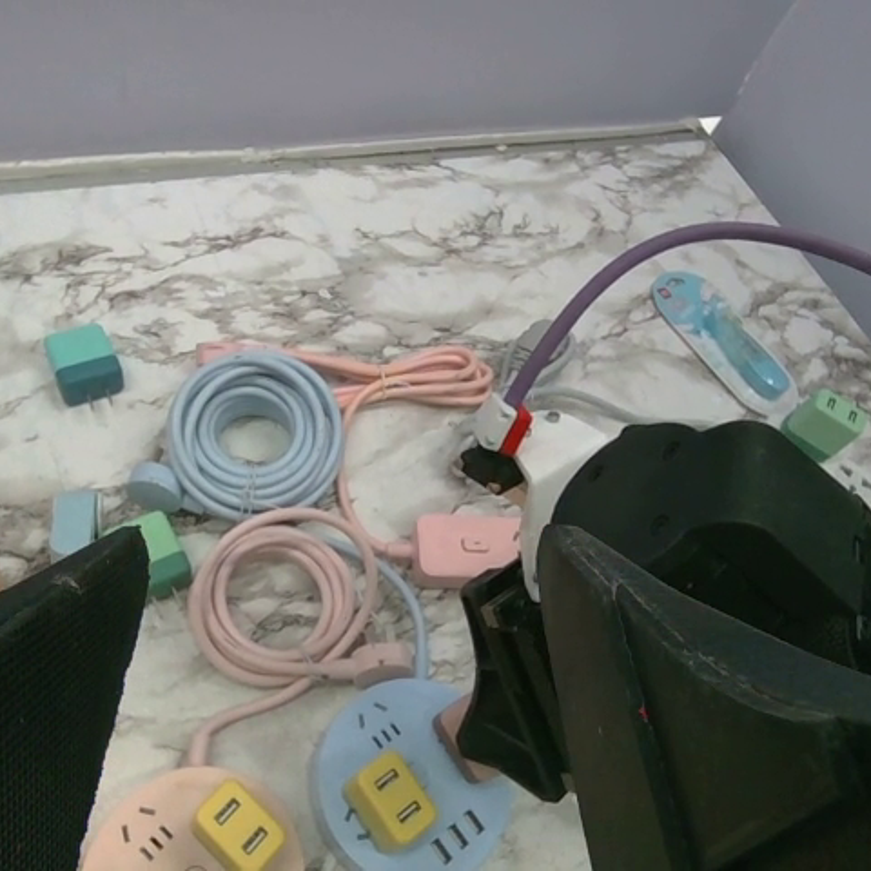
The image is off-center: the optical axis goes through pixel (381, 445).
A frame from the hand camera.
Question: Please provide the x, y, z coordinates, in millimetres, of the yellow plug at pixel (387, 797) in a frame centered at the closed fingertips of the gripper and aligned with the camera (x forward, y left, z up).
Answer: 227, -10, -150

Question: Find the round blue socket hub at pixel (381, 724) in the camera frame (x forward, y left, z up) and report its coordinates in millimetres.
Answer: 438, 0, -156

